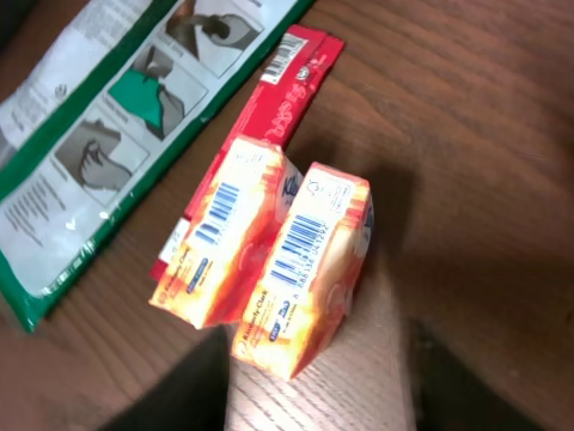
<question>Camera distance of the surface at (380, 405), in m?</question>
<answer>0.163 m, roughly.</answer>
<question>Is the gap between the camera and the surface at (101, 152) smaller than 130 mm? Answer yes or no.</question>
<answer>no</answer>
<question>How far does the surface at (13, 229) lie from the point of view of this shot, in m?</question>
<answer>Estimated at 0.229 m.</answer>
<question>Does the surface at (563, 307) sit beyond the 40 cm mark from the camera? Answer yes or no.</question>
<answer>no</answer>
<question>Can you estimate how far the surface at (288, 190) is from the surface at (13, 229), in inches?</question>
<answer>~6.8 in</answer>
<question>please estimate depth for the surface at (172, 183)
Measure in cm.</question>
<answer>Depth: 22.1 cm.</answer>
